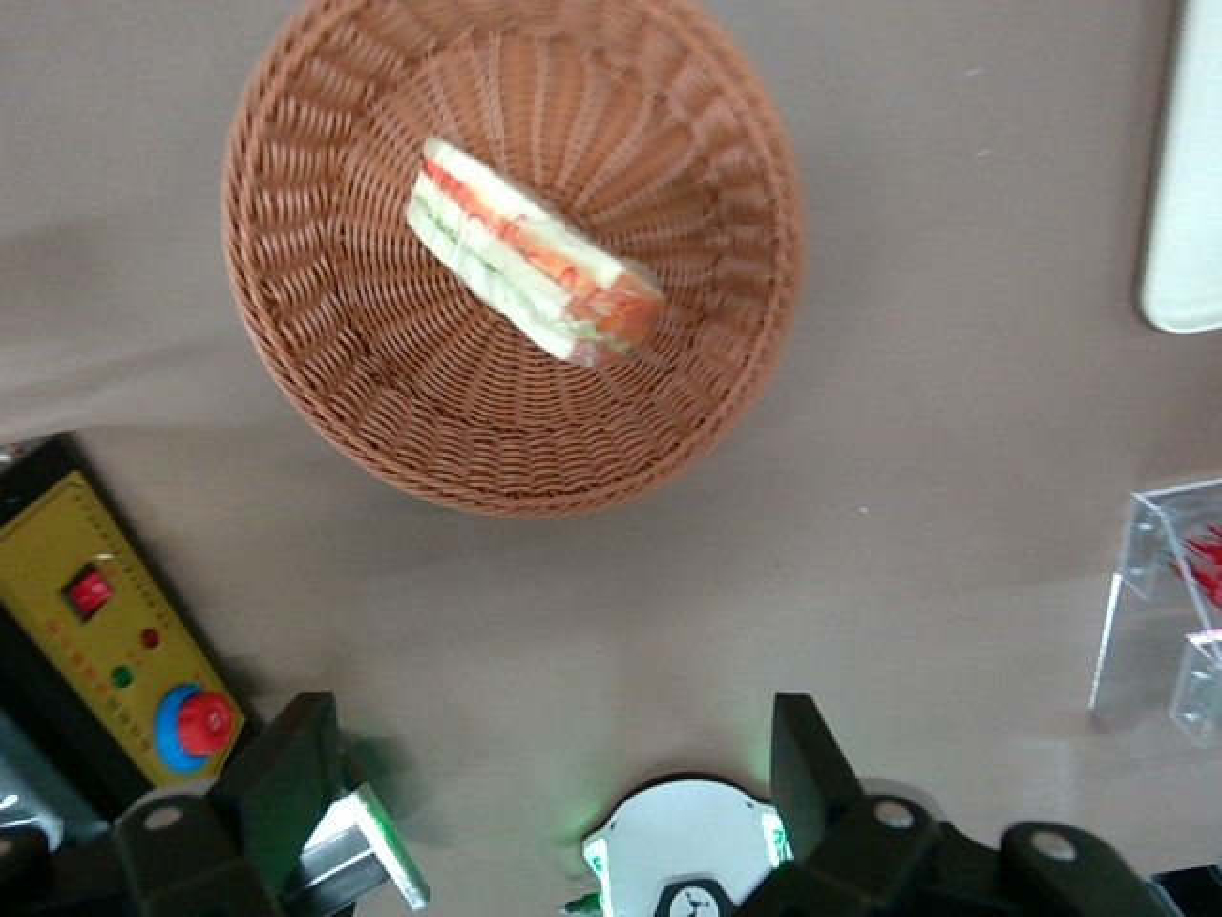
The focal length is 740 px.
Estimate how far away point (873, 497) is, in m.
0.520
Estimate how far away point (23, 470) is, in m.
0.428
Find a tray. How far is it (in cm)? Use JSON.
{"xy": [1188, 172], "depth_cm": 42.2}
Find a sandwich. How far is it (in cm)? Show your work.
Pixel: (531, 253)
Endpoints: (493, 308), (555, 213)
Size in pixels = √((555 − 493)² + (308 − 213)²) = 113 px
Real size ≈ 5.1 cm
Depth = focal length × real size ÷ size in pixels = 740 × 5.1 ÷ 113 = 33.4 cm
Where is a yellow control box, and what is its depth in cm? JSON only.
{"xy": [105, 640], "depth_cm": 45.3}
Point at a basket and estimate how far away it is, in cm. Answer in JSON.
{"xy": [363, 411], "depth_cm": 43.1}
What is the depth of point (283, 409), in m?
0.468
